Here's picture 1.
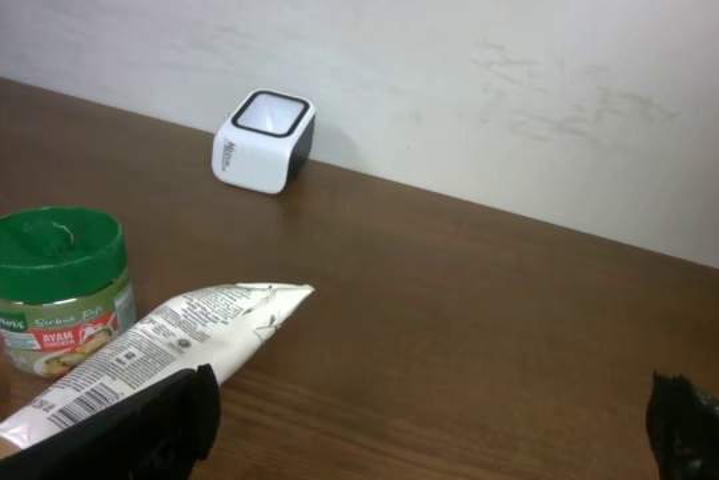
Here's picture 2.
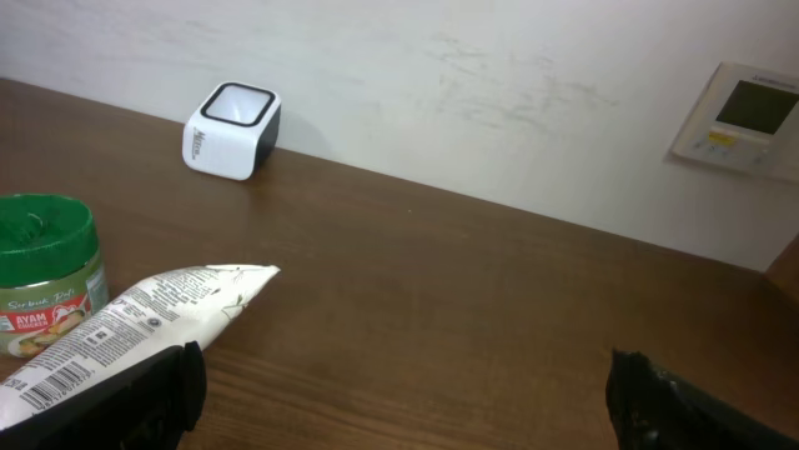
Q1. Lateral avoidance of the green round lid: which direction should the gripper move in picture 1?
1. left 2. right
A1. 2.

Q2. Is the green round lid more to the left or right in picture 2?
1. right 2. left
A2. 2.

